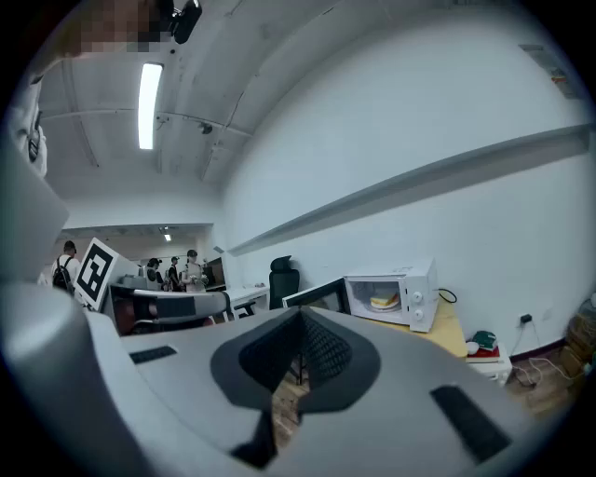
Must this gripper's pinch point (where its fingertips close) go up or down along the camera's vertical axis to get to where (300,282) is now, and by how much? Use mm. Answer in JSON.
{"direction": "down", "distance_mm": 459}

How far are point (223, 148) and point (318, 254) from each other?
2471 millimetres

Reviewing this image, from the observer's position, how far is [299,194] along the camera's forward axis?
50.83 inches

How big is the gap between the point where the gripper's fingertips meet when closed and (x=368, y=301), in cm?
86.8

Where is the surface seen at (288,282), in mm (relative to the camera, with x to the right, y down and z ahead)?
(-143, 475, 1455)

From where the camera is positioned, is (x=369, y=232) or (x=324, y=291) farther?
(x=369, y=232)

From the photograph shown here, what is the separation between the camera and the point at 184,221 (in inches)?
94.46

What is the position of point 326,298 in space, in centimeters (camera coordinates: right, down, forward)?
(13.0, 31.7, 69.8)

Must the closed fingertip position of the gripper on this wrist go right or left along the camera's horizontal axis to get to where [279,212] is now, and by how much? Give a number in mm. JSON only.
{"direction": "left", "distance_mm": 229}

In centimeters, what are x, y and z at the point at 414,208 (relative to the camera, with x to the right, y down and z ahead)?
(76.7, -20.4, 79.1)

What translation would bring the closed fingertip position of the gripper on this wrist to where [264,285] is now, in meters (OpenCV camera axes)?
(-0.571, 0.674, 1.953)

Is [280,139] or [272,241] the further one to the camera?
[272,241]

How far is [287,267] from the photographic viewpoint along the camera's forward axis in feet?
4.929

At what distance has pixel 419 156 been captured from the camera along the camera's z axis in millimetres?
614

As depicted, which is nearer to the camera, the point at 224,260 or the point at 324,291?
the point at 324,291

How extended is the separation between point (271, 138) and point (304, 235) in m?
1.356

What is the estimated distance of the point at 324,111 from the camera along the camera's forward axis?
3.392 feet

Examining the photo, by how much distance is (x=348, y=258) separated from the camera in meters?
1.157

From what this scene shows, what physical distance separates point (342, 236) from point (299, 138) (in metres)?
1.079

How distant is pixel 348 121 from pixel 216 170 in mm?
2992

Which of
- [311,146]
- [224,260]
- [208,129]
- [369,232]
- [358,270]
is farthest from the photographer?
[224,260]

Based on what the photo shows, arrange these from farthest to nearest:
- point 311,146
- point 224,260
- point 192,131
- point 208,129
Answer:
point 224,260 → point 192,131 → point 208,129 → point 311,146

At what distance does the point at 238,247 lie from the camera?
2.530 meters

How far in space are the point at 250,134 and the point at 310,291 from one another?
98.63 inches

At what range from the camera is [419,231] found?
77.9 centimetres

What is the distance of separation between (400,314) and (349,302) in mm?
284

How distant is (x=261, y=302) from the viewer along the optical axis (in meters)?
2.008
